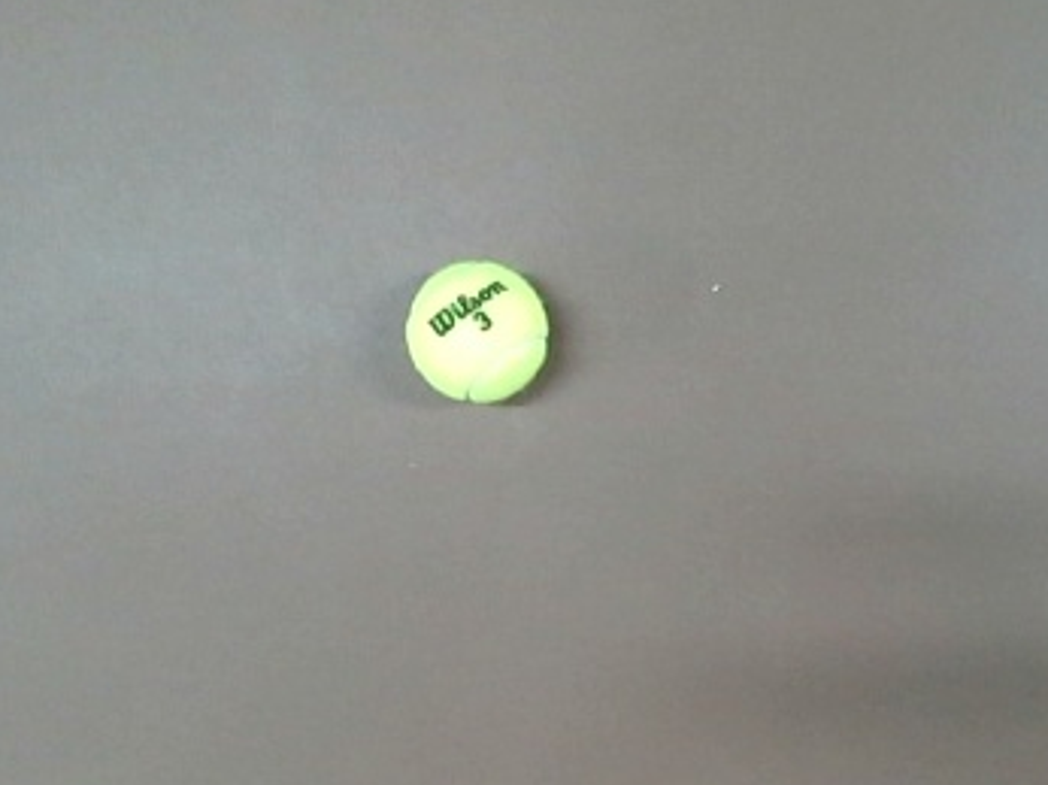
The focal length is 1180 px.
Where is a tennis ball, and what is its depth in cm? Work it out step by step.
Location: (480, 322)
Opposite edges: (407, 331), (546, 331)
Apparent size = 546 - 407 = 139 px
Actual size: about 6.6 cm
Depth = focal length * actual size / apparent size = 1180 * 6.6 / 139 = 56.0 cm
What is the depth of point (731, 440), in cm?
61.7
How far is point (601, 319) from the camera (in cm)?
60.8
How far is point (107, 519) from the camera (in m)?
0.625
